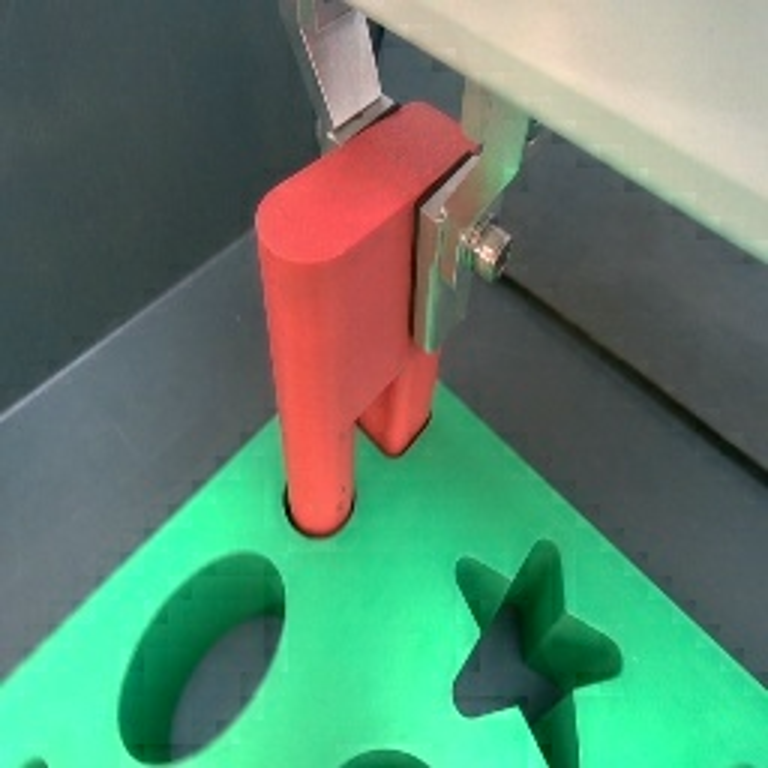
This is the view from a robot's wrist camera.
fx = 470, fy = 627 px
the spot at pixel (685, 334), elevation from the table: 3cm
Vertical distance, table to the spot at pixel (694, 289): 4cm
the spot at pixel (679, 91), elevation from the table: 18cm
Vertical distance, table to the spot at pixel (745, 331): 4cm
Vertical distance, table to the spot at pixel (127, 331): 0cm
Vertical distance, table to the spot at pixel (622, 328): 2cm
